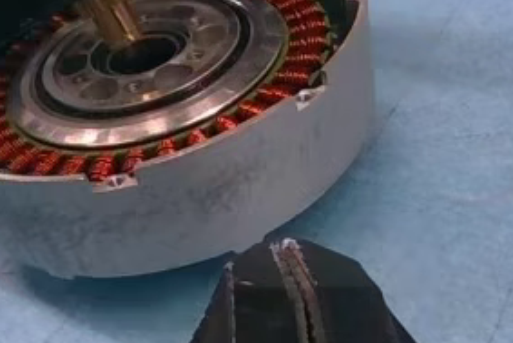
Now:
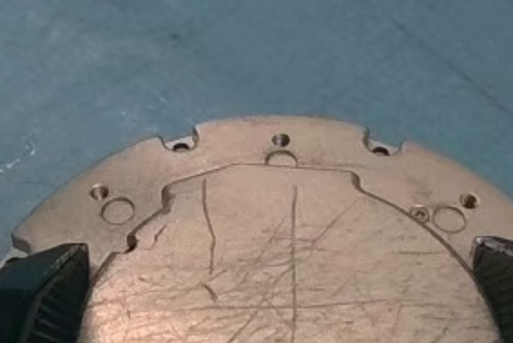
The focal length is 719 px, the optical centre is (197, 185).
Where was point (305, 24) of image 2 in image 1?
out of view
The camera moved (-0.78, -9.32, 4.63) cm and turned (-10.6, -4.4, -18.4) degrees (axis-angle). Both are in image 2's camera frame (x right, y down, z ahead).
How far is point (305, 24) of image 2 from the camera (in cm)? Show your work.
Match in image 1: out of view, so can't triangulate
Depth ≈ 21.1 cm
